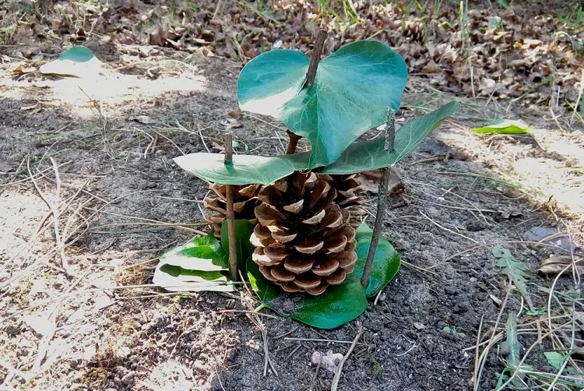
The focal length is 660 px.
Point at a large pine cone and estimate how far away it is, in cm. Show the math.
Pixel: (304, 235)
Edges: (288, 176), (318, 294)
Span in the image = sqrt((318 - 288)^2 + (294 - 176)^2) = 122 px
Real span: about 8.8 cm
Distance from the camera = focal length * real span / span in the image = 660 * 8.8 / 122 = 47.6 cm
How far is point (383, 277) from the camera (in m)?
0.507
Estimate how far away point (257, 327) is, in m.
0.475
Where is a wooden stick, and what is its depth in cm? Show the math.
Pixel: (380, 199)
Edges: (366, 287), (394, 111)
Span in the image = sqrt((394 - 366)^2 + (287 - 111)^2) = 178 px
Real span: about 12.2 cm
Distance from the camera = focal length * real span / span in the image = 660 * 12.2 / 178 = 45.2 cm
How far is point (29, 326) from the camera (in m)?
0.466
